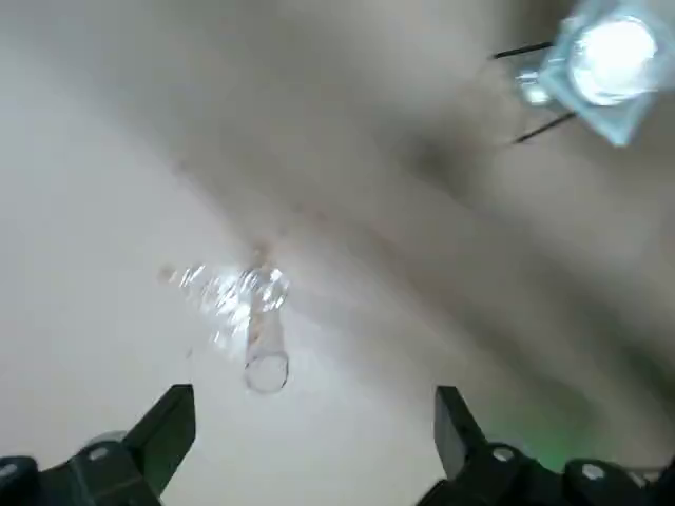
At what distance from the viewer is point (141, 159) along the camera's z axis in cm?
45.6

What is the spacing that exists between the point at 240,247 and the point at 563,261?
455 mm

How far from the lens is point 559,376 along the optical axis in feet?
2.047

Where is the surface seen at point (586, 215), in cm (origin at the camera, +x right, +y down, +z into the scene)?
(35.8, -6.3, 58.7)

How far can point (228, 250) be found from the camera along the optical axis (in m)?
0.492

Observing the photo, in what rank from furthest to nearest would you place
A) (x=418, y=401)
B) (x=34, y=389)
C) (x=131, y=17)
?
(x=418, y=401), (x=34, y=389), (x=131, y=17)

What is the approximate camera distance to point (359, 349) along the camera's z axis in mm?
549

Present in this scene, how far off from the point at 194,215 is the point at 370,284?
0.766 ft

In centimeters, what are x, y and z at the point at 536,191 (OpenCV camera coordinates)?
(27.3, -9.4, 56.4)

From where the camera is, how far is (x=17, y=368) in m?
0.466

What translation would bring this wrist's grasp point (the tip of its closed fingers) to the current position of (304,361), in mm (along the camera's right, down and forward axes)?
(-38, 83, 380)

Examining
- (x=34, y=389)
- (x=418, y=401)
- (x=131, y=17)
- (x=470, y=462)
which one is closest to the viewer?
(x=470, y=462)

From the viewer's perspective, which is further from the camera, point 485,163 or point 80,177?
point 485,163

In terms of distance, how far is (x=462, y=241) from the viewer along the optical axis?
55.3 cm

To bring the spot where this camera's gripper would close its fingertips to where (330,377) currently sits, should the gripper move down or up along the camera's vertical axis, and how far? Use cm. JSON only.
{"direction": "down", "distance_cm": 10.9}

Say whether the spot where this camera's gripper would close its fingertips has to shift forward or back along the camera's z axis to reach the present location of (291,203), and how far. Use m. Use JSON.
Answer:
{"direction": "forward", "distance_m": 0.343}

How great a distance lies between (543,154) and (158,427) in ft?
1.917

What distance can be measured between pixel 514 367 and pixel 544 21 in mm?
476

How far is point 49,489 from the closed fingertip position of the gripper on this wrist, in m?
0.086

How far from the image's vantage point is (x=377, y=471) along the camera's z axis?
58.8 centimetres

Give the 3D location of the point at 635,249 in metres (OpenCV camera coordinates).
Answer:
(0.448, -0.014, 0.614)

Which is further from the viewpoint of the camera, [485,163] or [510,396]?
[510,396]

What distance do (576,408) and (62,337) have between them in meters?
0.730

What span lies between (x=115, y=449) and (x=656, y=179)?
745 mm

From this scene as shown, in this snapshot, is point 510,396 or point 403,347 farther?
point 510,396

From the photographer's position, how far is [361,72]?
0.490 meters

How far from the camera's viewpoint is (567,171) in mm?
568
